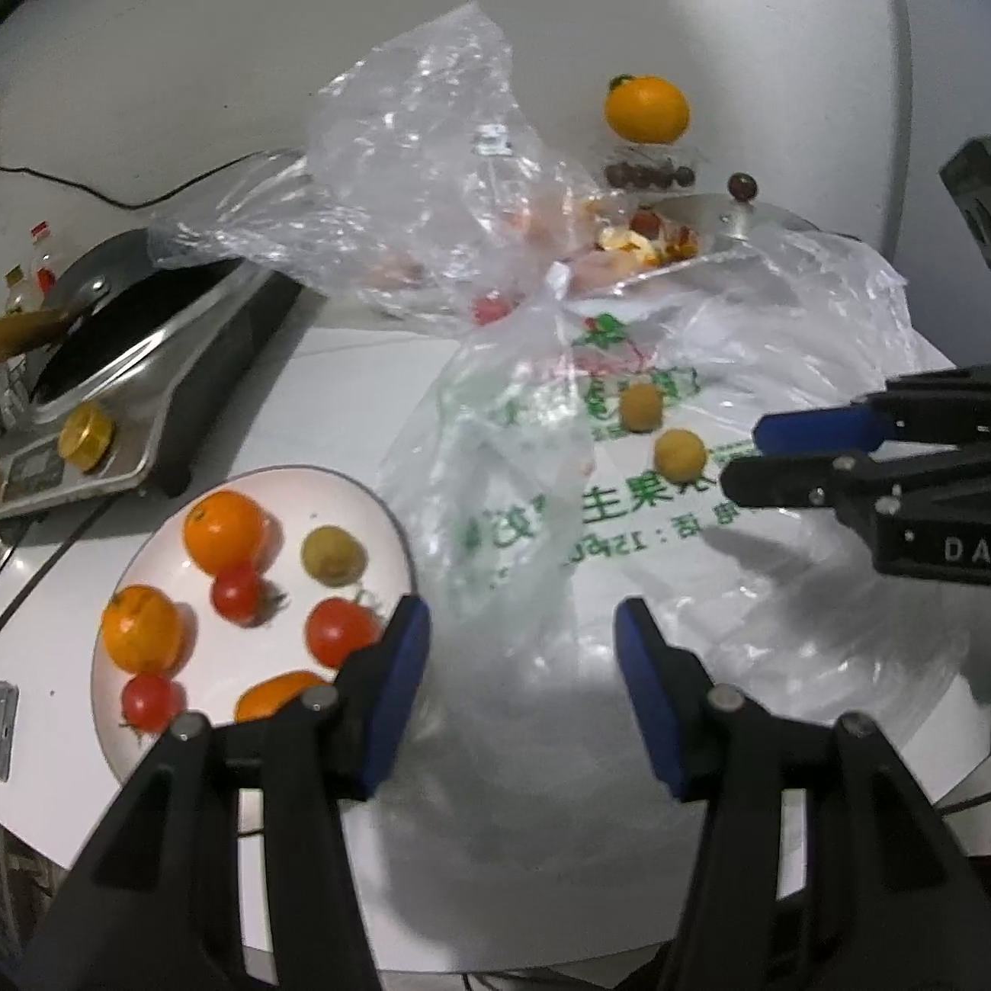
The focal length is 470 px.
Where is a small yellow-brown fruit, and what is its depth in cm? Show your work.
Pixel: (679, 449)
Edge pixels: (680, 429), (680, 484)
Apparent size = 484 − 429 = 55 px
Real size ≈ 2.6 cm
Distance from the camera = focal length × real size ÷ apparent size = 470 × 2.6 ÷ 55 = 22.2 cm
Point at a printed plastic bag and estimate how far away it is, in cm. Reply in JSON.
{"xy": [522, 765], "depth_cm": 14.0}
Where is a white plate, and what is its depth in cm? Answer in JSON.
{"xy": [230, 659], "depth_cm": 17.1}
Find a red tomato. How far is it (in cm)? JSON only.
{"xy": [340, 627], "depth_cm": 15.5}
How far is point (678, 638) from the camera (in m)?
0.169
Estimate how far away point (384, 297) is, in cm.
34.5
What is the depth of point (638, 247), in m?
0.365
